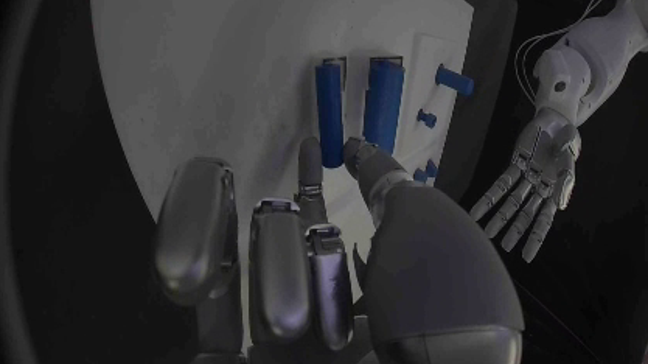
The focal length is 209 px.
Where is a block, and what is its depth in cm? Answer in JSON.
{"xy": [383, 98], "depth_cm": 15.0}
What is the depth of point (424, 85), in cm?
24.0
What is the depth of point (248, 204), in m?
0.142
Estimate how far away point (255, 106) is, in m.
0.118
